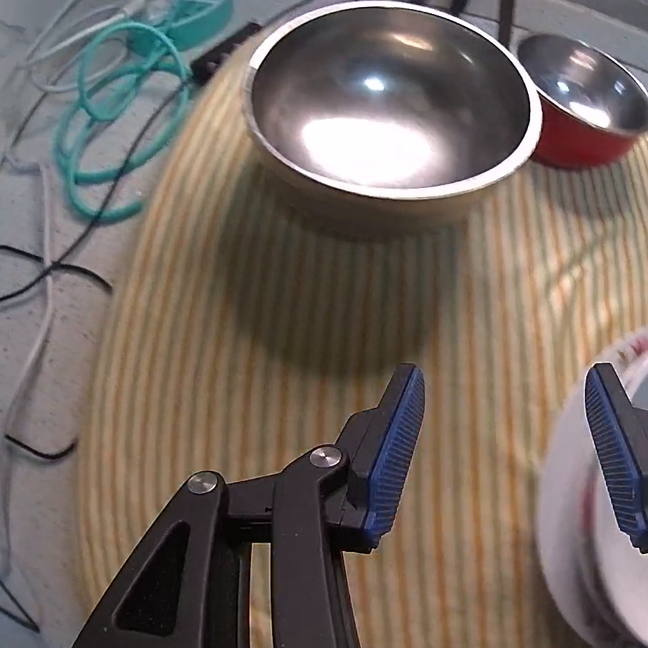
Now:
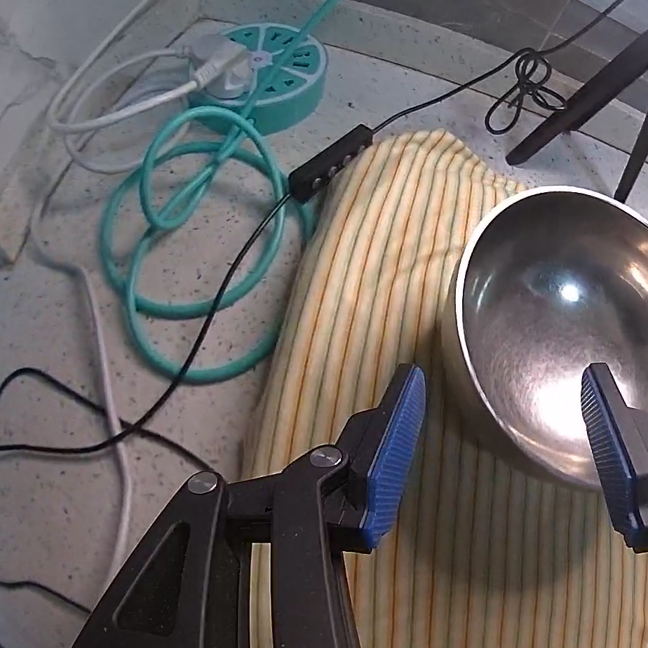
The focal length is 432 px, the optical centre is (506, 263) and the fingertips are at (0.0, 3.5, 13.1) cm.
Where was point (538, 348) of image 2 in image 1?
[347, 126]
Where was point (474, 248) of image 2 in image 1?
[262, 63]
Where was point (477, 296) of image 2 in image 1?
[279, 102]
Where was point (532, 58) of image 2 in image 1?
out of view
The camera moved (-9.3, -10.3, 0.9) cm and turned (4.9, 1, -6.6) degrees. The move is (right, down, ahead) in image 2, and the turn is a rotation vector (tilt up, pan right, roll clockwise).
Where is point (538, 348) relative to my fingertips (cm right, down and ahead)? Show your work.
Match in image 1: (347, 126)
Lens distortion: too large to triangulate
Estimated depth ≈ 19.5 cm
Right of the camera = (x - centre x) * depth / focal length = (538 - 506) * 19.5 / 432 = 1.4 cm
Down from the camera = (y - centre y) * depth / focal length = (348 - 263) * 19.5 / 432 = 3.8 cm
Offset = (right, down, depth) - fingertips = (1.4, 3.8, 19.5) - (0.0, 3.5, 13.1) = (1.4, 0.3, 6.4) cm
Between the fingers? no
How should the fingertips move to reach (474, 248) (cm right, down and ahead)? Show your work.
Match in image 1: (262, 63)
Lens distortion: too large to triangulate
Estimated depth ≈ 17.2 cm
Right of the camera = (x - centre x) * depth / focal length = (474 - 506) * 17.2 / 432 = -1.3 cm
Down from the camera = (y - centre y) * depth / focal length = (248 - 263) * 17.2 / 432 = -0.6 cm
Offset = (right, down, depth) - fingertips = (-1.3, -0.6, 17.2) - (0.0, 3.5, 13.1) = (-1.3, -4.1, 4.1) cm
Between the fingers? no
